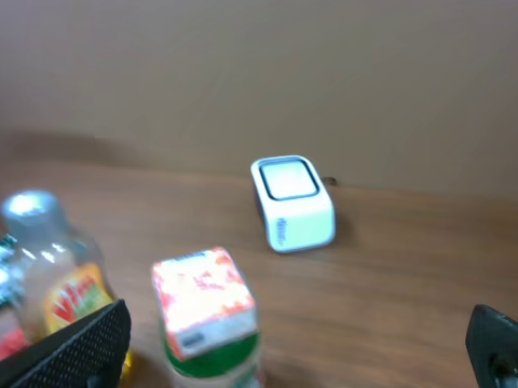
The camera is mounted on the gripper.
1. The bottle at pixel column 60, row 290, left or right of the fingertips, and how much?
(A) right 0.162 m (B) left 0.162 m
B
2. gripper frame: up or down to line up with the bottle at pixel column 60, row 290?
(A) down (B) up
A
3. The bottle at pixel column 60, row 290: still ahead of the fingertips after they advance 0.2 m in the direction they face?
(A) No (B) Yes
A
